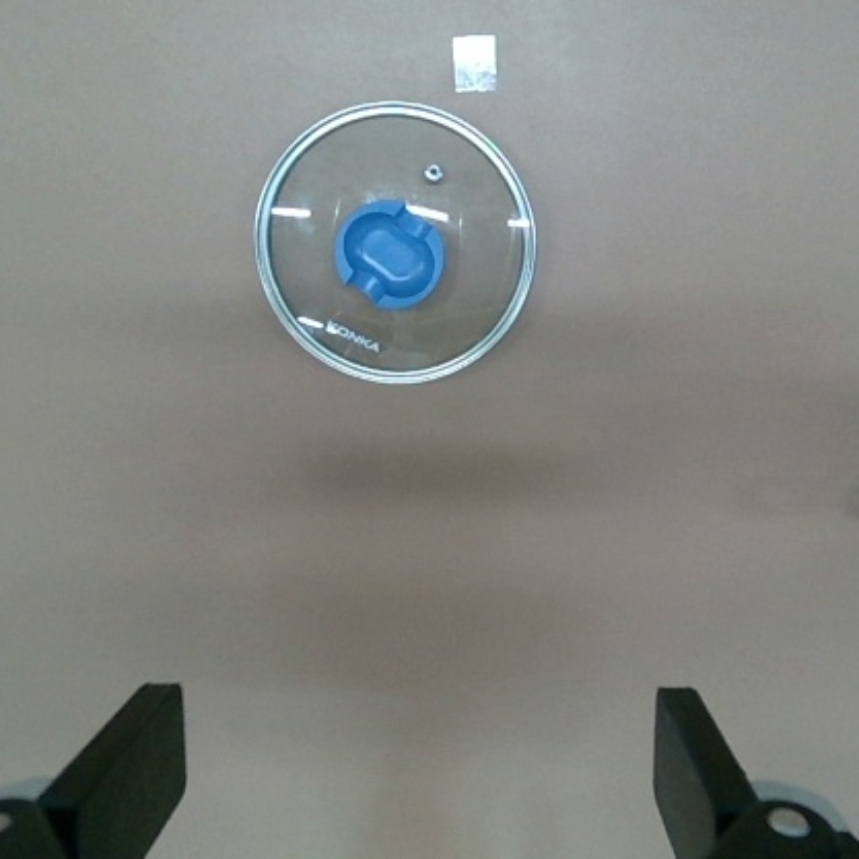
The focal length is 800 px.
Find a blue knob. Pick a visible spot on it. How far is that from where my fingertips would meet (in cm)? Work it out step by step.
Where the fingertips would meet: at (423, 702), depth ~ 16.4 cm
Blue knob: at (388, 248), depth ~ 45.1 cm
Ahead = object depth - fingertip depth = 45.1 - 16.4 = 28.7 cm
Right of the fingertips ~ -3.8 cm
Down from the fingertips ~ -14.8 cm
Distance = sqrt(ahead**2 + right**2 + down**2) = sqrt(28.7**2 + (-3.8)**2 + (-14.8)**2) = 32.5 cm
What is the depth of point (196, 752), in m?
0.593
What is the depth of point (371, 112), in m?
0.472
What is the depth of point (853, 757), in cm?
60.9
